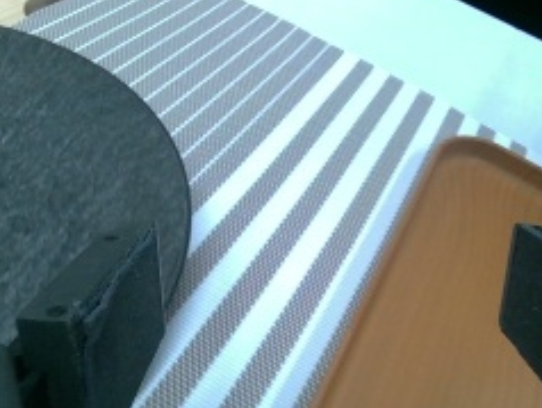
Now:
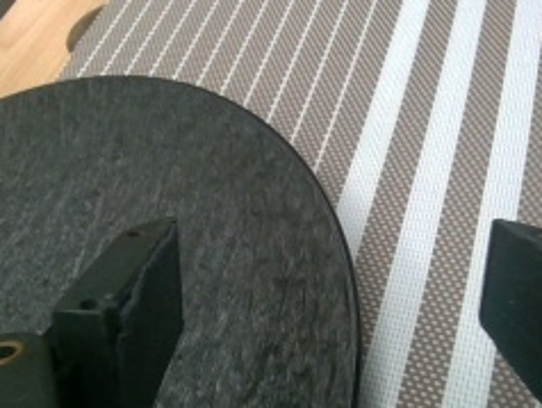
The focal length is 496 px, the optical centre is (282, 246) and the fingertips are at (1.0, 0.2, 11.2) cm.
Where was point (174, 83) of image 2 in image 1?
[111, 76]
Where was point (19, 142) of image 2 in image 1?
out of view
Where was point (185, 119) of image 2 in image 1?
[109, 105]
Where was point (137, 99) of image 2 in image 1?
[77, 73]
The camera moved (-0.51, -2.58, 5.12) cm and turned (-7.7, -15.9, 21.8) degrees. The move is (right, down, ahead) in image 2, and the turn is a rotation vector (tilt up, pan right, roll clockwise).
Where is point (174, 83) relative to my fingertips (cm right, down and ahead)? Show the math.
In image 1: (111, 76)
Lens distortion: small
Without the rotation = (111, 76) rotated by (7.7, 15.9, -21.8) degrees = (187, 64)
Parallax in y = 64 - 83 = -19 px
Pixels from centre = 64 - 246 = -182 px
Depth = (focal length × move down - pixels from centre × move ahead) / parallax = (496 × (-2.58) - (-182) × 5.12) / (-19) = (-1279.68 - (-931.84)) / (-19) = -347.84 / (-19) = 18.3 cm
Right of the camera = (x - centre x) × depth / focal length = (174 - 282) × 18.3 / 496 = -4.0 cm
Down from the camera = (y - centre y) × depth / focal length = (83 - 246) × 18.3 / 496 = -6.0 cm
Offset = (right, down, depth) - fingertips = (-4.0, -6.0, 18.3) - (1.0, 0.2, 11.2) = (-5.0, -6.2, 7.1) cm
Between the fingers? no
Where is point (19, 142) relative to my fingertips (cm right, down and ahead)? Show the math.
In image 1: out of view, so can't triangulate
Depth by eye ≈ 19.2 cm
Right of the camera = (x - centre x) × depth / focal length = (19 - 282) × 19.2 / 496 = -10.2 cm
Down from the camera = (y - centre y) × depth / focal length = (142 - 246) × 19.2 / 496 = -4.0 cm
Offset = (right, down, depth) - fingertips = (-10.2, -4.0, 19.2) - (1.0, 0.2, 11.2) = (-11.2, -4.2, 8.0) cm
Between the fingers? no
